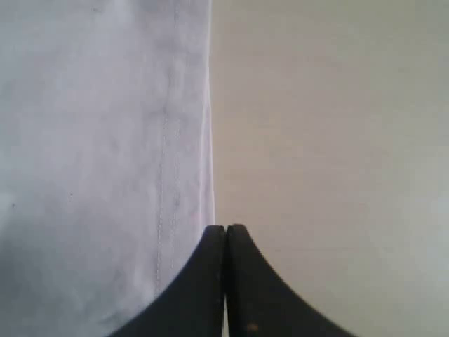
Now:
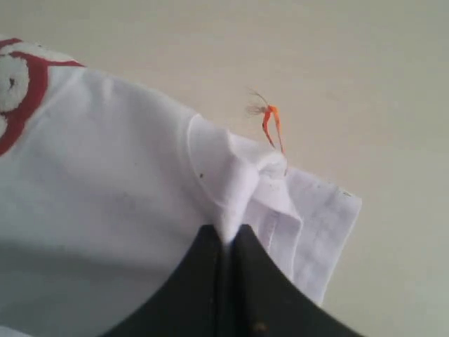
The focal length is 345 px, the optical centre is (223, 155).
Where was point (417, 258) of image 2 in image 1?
[428, 162]
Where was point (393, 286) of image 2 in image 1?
[403, 200]
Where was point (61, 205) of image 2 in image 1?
out of view
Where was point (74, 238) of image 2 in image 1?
out of view
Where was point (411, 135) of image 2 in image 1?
[410, 12]
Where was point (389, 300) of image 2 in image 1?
[400, 217]
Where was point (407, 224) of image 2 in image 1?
[414, 122]
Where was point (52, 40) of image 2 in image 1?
out of view
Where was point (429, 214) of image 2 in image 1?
[439, 108]
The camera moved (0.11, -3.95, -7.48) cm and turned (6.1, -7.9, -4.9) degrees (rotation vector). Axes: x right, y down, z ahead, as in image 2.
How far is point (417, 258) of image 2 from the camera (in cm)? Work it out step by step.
In image 1: (428, 162)
Lens distortion: small
Corrected for the turn = (428, 162) rotated by (-6.1, 7.9, 4.9) degrees = (498, 223)
Shift in x = 498 - 417 = 81 px
Pixels from centre = 498 - 223 = 275 px
Depth = (focal length · move right - pixels from centre · move ahead) / shift = (345 · 0.11 - 275 · (-7.48)) / 81 = (37.95 - (-2057)) / 81 = 2094.95 / 81 = 25.9 cm
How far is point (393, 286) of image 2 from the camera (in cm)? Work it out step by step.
In image 1: (403, 200)
Lens distortion: small
Corrected for the turn = (403, 200) rotated by (-6.1, 7.9, 4.9) degrees = (467, 263)
Shift in x = 467 - 393 = 74 px
Pixels from centre = 467 - 223 = 244 px
Depth = (focal length · move right - pixels from centre · move ahead) / shift = (345 · 0.11 - 244 · (-7.48)) / 74 = (37.95 - (-1825.12)) / 74 = 1863.07 / 74 = 25.2 cm
